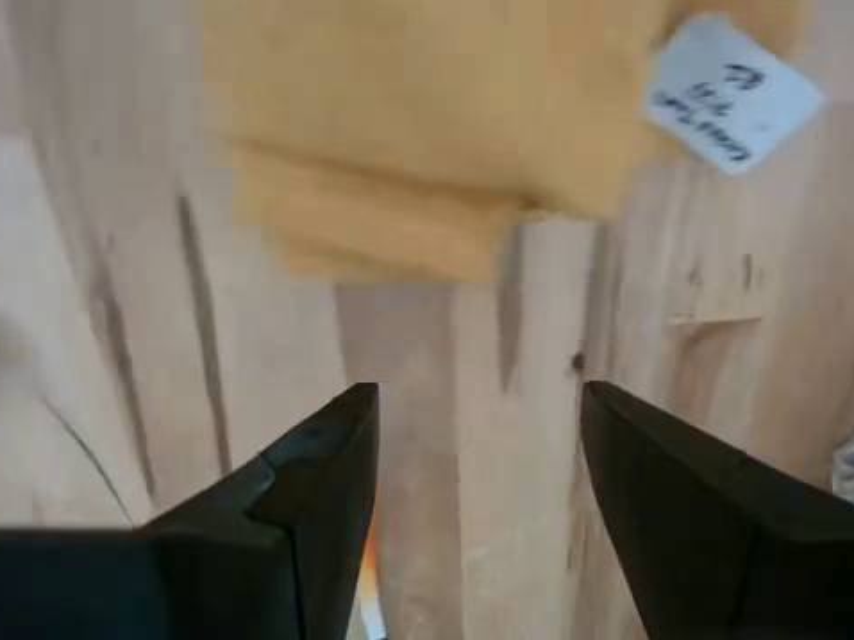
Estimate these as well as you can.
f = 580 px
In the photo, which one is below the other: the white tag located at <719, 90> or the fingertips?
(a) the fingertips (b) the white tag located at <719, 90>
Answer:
a
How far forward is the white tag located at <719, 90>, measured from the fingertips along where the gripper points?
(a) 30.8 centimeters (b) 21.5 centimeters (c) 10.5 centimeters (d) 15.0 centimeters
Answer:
c
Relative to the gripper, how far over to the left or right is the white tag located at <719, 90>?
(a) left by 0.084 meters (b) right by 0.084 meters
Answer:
b
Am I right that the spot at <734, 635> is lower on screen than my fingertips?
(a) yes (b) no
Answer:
a
